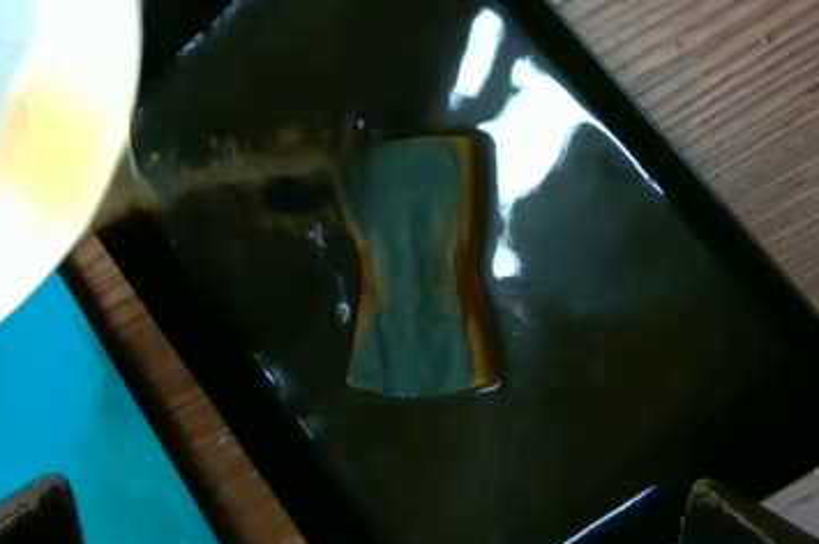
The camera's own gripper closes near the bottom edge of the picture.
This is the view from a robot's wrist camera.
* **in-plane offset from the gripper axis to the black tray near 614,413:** right 9 cm and down 10 cm
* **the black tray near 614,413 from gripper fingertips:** 20 cm
